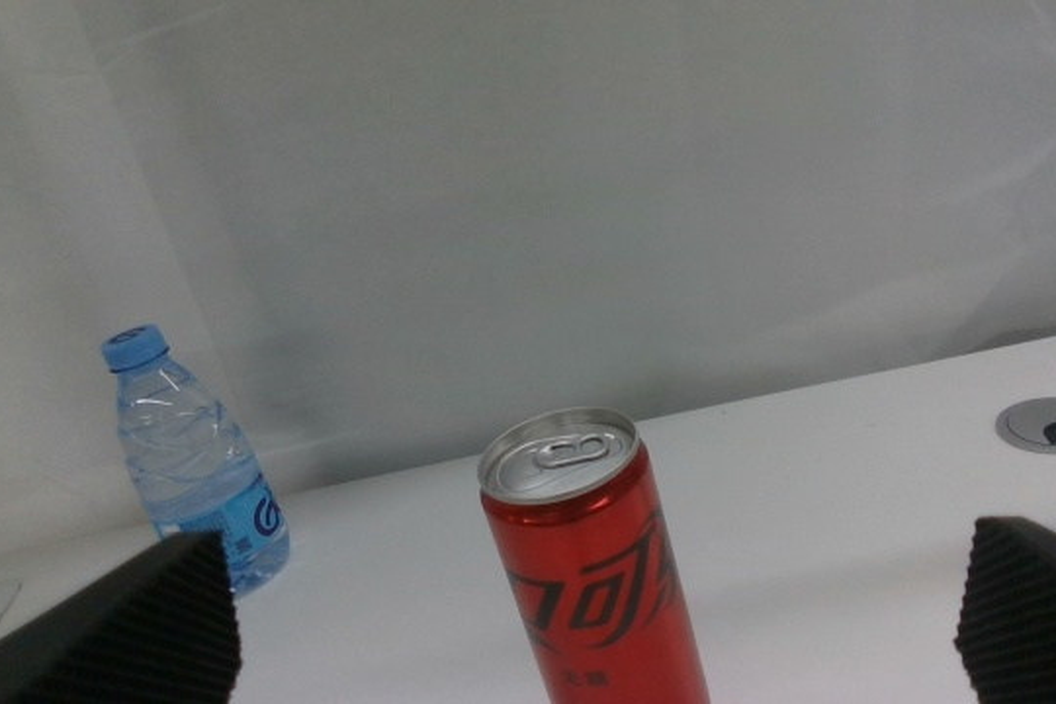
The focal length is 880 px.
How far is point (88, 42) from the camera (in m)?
0.517
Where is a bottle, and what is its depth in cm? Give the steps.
Position in the image: (200, 480)
Opposite edges: (125, 333), (253, 588)
Apparent size = √((253 - 125)² + (588 - 333)²) = 285 px
Physical size ≈ 16.7 cm
Depth = focal length · physical size / apparent size = 880 · 16.7 / 285 = 51.6 cm
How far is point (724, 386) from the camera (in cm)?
62.7
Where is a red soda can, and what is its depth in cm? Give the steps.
Position in the image: (568, 489)
Opposite edges: (513, 586), (669, 547)
Apparent size = √((669 - 513)² + (586 - 547)²) = 161 px
Physical size ≈ 5.1 cm
Depth = focal length · physical size / apparent size = 880 · 5.1 / 161 = 27.9 cm
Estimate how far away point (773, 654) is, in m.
0.383
